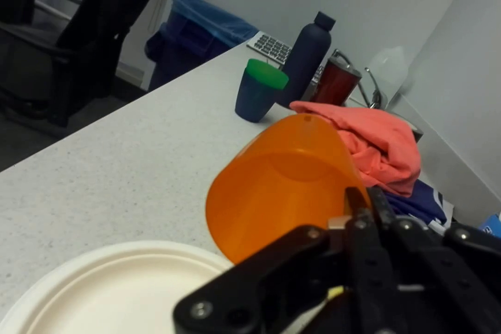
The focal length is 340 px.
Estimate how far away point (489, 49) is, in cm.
101.3
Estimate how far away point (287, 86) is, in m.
0.830
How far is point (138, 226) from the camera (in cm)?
29.2
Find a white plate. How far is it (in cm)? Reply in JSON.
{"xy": [111, 293], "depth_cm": 22.5}
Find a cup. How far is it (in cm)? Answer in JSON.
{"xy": [264, 81], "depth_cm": 57.9}
